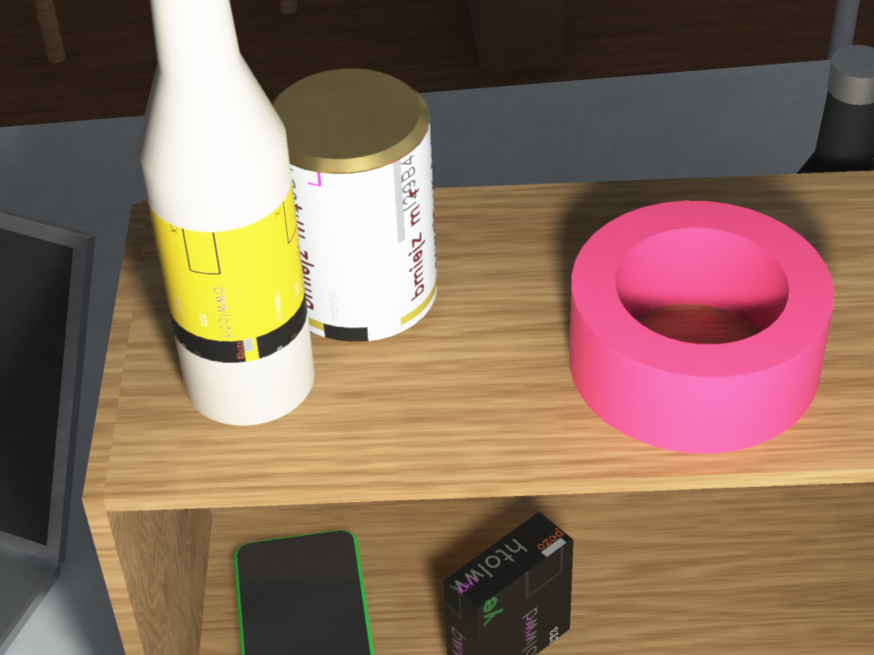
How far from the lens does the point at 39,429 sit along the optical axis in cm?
99.0

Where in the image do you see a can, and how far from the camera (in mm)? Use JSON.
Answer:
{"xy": [361, 202], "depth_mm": 714}

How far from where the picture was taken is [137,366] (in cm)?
77.2

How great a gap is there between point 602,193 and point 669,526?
261mm

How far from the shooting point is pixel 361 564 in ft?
3.30

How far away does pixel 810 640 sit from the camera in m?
0.95

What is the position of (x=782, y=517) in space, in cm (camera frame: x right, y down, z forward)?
(21.3, 11.7, 102.1)

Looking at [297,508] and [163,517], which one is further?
[297,508]

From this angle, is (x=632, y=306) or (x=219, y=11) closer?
(x=219, y=11)

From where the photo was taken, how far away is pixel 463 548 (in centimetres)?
101.2

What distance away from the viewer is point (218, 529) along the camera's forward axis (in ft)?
3.38

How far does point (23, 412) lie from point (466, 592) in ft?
0.98

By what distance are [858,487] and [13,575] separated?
0.52 meters

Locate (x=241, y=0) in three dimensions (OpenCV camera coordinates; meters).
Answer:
(-0.321, -0.537, 2.714)

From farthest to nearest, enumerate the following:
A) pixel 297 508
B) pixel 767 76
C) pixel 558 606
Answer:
pixel 767 76
pixel 297 508
pixel 558 606

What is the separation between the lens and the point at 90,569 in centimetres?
102.1

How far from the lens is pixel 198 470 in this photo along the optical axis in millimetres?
725

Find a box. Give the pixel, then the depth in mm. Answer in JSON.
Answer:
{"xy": [512, 593], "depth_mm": 892}

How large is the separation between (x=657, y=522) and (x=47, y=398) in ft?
1.24
